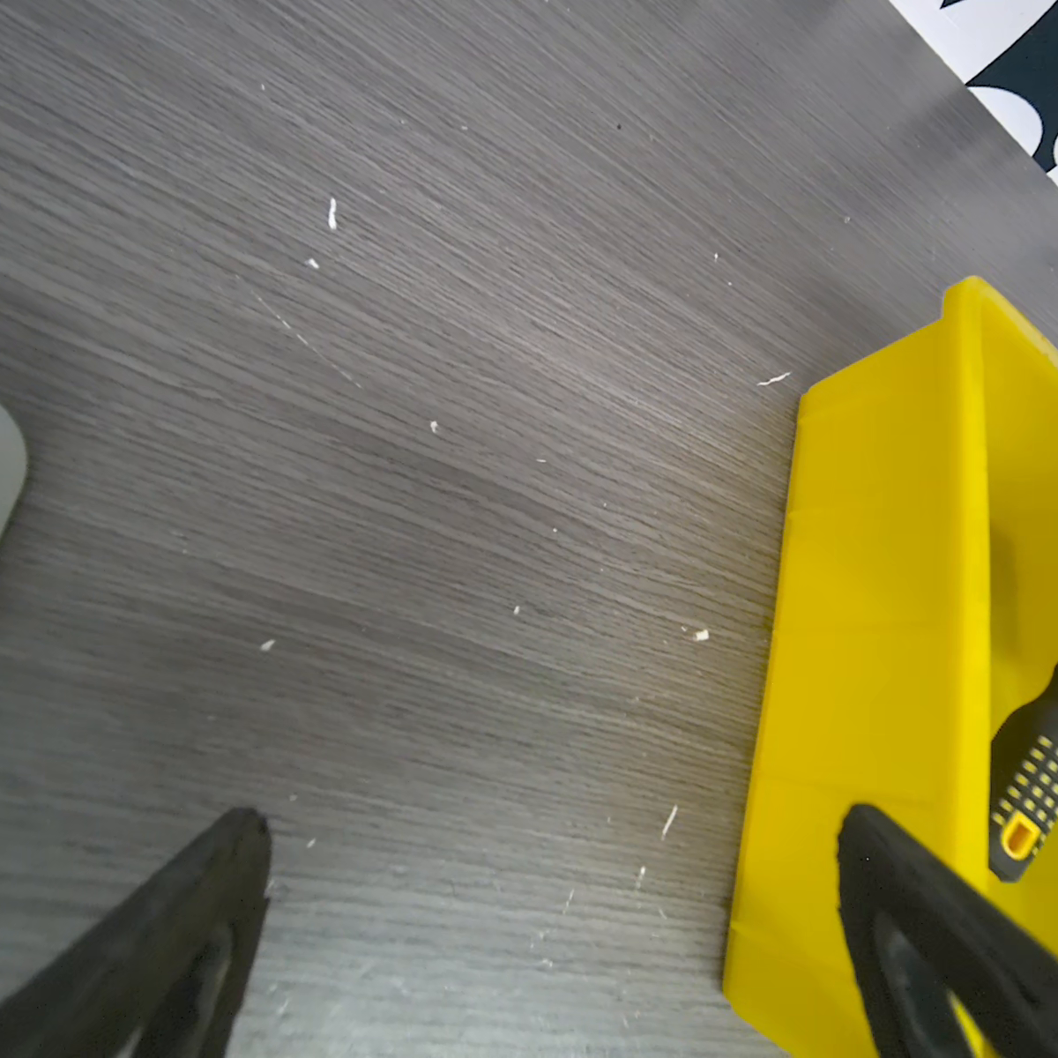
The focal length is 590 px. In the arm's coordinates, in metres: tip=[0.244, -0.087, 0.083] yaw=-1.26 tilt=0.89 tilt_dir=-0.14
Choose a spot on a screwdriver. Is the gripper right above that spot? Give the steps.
Screwdriver: pixel (1039, 751)
Going straight down, the gripper lands at: (404, 804)
Gap right in the image ≈ 0.208 m
Gap up in the image ≈ 0.009 m
Image right, in the arm's axes = (cos(yaw), sin(yaw)) = (cos(-1.26), sin(-1.26)) = (0.306, -0.952)
Image up, in the arm's axes = (-sin(yaw), cos(yaw)) = (0.952, 0.306)
Move = gap right × image right + gap up × image up = 0.208 × (0.306, -0.952) + 0.009 × (0.952, 0.306) = (0.072, -0.195) m
Goal = tip + move = (0.244, -0.087) + (0.072, -0.195) = (0.316, -0.282) m
Distance to move = √(0.072² + (-0.195)²) = 0.208 m
Lined up (within 0.02 m)? 0.208 ≥ 0.02, so no
